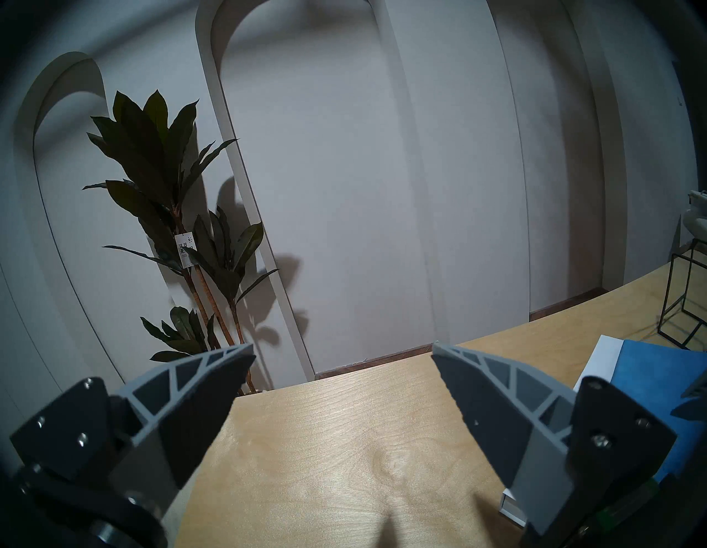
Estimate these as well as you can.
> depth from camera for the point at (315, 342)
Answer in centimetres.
approx. 159.1cm
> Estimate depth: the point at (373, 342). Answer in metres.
approx. 1.616m
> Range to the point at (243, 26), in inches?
approx. 41.6in
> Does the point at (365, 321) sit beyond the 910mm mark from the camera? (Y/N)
Y
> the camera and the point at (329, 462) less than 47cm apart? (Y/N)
Y
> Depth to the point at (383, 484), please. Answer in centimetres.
approx. 27.6cm
